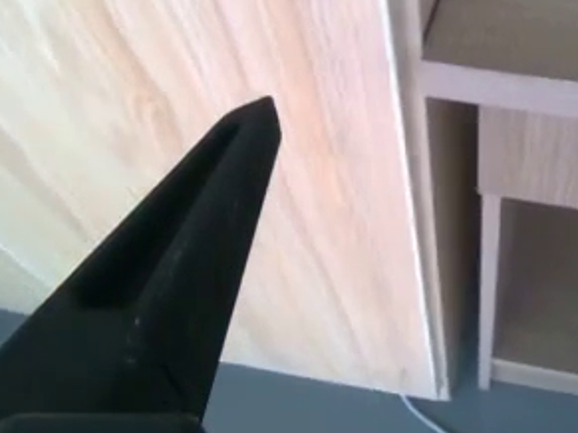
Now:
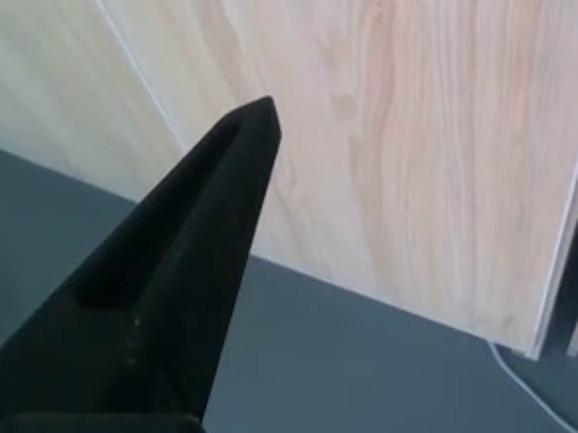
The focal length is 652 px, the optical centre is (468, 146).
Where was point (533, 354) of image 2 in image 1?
[440, 396]
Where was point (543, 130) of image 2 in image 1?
[365, 202]
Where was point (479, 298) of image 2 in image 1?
[367, 357]
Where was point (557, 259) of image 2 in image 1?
[428, 314]
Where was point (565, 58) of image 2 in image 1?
[360, 134]
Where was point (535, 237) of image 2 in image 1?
[398, 298]
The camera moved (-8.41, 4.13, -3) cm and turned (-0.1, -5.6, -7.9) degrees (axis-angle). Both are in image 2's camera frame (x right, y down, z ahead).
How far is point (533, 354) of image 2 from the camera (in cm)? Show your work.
Same point in image 1: (440, 396)
Lens distortion: small
Without the rotation = (440, 396) rotated by (0.1, 5.6, 7.9) degrees = (470, 392)
Shift in x = 470 - 533 = -63 px
Pixels from centre = 470 - 468 = 2 px
Depth = (focal length * move right - pixels from centre * move ahead) / shift = (652 * (-8.41) - 2 * (-3)) / (-63) = (-5483.32 - (-6)) / (-63) = -5477.32 / (-63) = 86.9 cm
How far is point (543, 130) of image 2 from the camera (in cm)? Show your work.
Same point in image 1: (365, 202)
Lens distortion: small
Without the rotation = (365, 202) rotated by (0.1, 5.6, 7.9) degrees = (423, 190)
Shift in x = 423 - 543 = -120 px
Pixels from centre = 423 - 468 = -45 px
Depth = (focal length * move right - pixels from centre * move ahead) / shift = (652 * (-8.41) - (-45) * (-3)) / (-120) = (-5483.32 - 135) / (-120) = -5618.32 / (-120) = 46.8 cm
